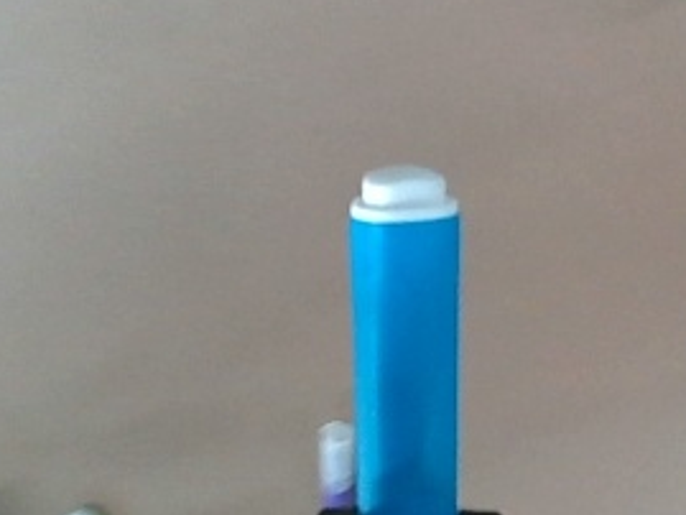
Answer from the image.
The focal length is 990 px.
[INFO] point (623, 340) or the blue marker farther away: point (623, 340)
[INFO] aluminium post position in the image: no aluminium post in view
